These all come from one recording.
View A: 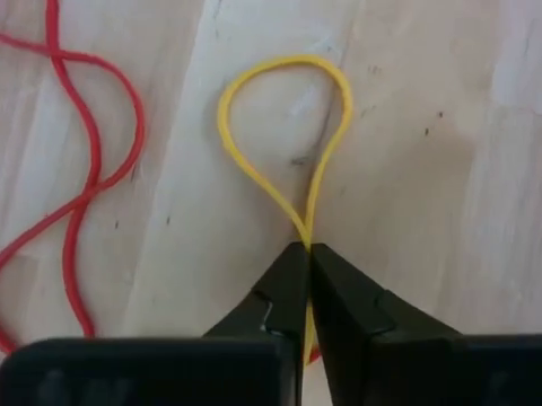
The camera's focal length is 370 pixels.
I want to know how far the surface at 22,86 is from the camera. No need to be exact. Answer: 0.11 m
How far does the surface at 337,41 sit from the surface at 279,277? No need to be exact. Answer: 0.07 m
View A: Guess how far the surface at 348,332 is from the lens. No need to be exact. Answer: 0.07 m
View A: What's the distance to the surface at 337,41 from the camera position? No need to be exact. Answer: 0.11 m
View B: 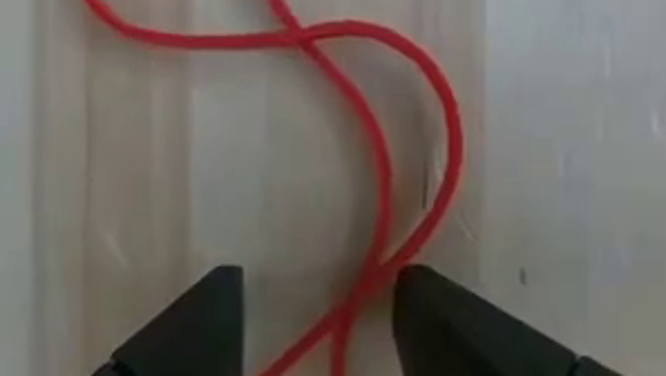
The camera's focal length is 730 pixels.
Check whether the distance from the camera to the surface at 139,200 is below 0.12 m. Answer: Yes
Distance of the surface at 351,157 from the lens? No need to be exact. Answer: 0.09 m
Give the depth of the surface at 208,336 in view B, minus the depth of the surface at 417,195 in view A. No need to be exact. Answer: -0.03 m
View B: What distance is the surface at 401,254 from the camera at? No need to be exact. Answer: 0.09 m
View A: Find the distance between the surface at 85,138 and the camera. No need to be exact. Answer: 0.11 m
